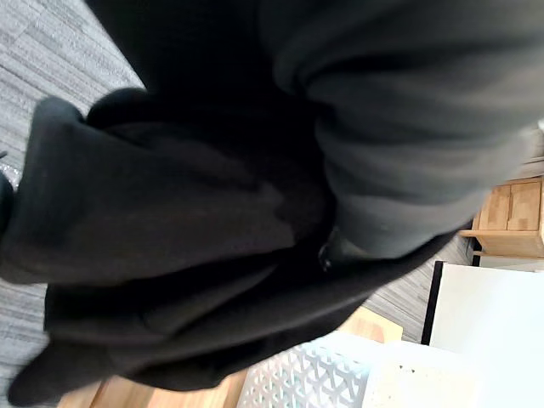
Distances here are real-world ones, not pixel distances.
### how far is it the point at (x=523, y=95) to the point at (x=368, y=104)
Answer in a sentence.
A string stretched from the point at (x=523, y=95) to the point at (x=368, y=104) would measure 0.037 meters.

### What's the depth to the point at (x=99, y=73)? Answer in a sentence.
The image puts the point at (x=99, y=73) at a depth of 0.739 meters.

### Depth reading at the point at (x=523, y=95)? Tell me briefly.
The point at (x=523, y=95) is at a depth of 0.063 meters.

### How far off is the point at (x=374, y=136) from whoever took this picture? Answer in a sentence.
Relative to the camera, the point at (x=374, y=136) sits at a depth of 0.073 meters.

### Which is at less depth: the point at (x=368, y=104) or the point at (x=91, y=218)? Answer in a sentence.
In this photo, of the point at (x=368, y=104) and the point at (x=91, y=218), the one closer to the camera is the point at (x=368, y=104).

